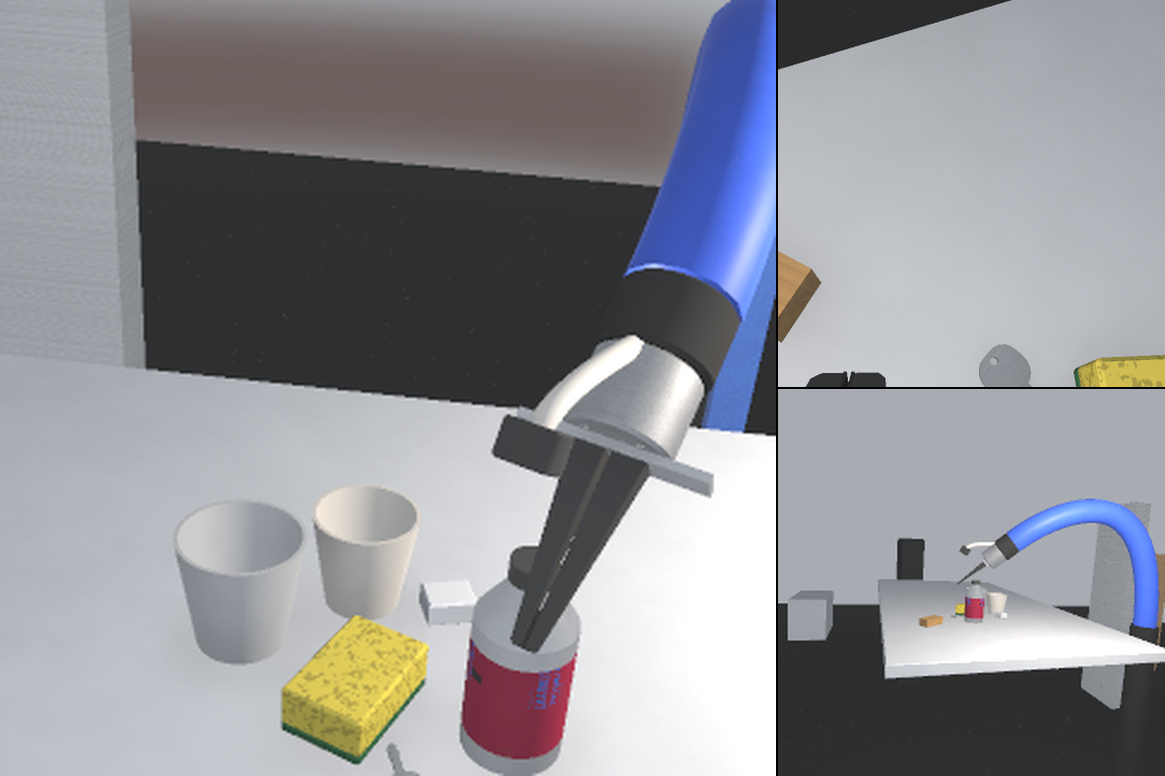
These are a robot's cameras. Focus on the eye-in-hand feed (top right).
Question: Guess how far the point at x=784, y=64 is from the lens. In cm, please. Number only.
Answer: 141.5

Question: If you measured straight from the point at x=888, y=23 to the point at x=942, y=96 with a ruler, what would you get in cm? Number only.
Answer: 141.1

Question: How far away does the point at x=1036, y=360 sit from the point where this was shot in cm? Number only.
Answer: 21.6

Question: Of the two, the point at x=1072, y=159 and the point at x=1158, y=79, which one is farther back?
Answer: point at x=1158, y=79

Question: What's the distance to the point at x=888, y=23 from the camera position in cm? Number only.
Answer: 155.7

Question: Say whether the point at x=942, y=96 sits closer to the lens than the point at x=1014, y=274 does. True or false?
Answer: false

